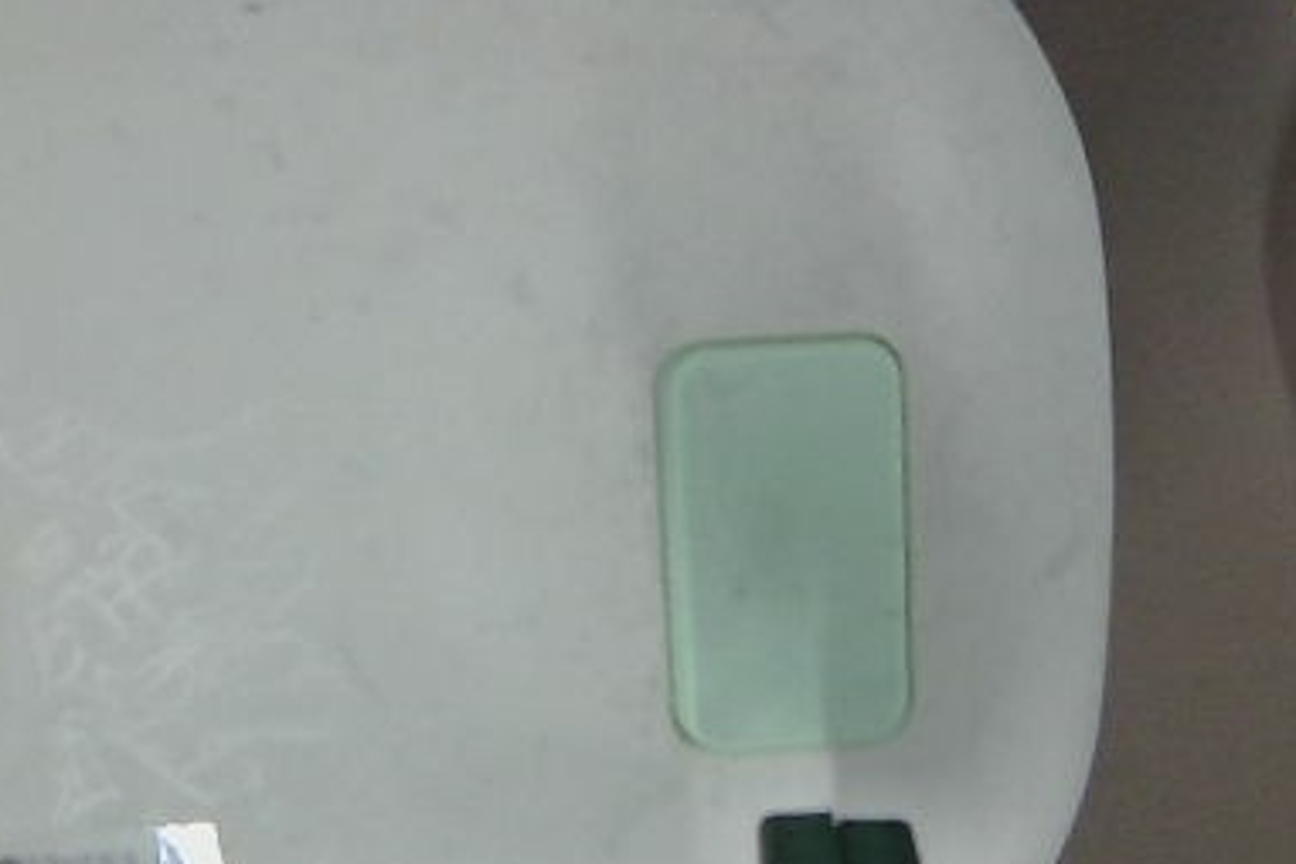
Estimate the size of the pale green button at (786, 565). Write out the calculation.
Actual size ≈ 4.4 cm
Endpoints: (777, 342), (794, 747)
Size in the image = √((794 − 777)² + (747 − 342)²) = 405 px
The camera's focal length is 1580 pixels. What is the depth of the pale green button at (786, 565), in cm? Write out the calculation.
Depth = focal length × actual size ÷ size in the image = 1580 × 4.4 ÷ 405 = 17.2 cm
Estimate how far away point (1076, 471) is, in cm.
17.2
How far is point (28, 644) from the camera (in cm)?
16.7
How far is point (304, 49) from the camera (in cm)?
15.8
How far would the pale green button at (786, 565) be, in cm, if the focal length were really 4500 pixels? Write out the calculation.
Depth = focal length × actual size ÷ size in the image = 4500 × 4.4 ÷ 405 = 48.9 cm
